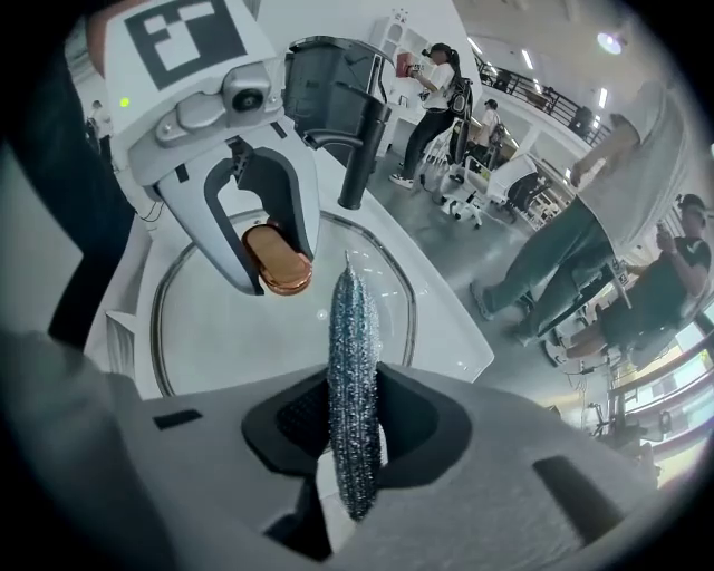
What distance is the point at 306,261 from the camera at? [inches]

Around 4.6 inches.

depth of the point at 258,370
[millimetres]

About 136 millimetres from the camera.

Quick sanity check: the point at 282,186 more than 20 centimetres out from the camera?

No.

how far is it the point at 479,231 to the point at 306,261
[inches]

Looks like 86.9 inches.

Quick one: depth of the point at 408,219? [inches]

Depth: 58.9 inches.

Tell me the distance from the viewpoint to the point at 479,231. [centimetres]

Close to 170.4 centimetres.

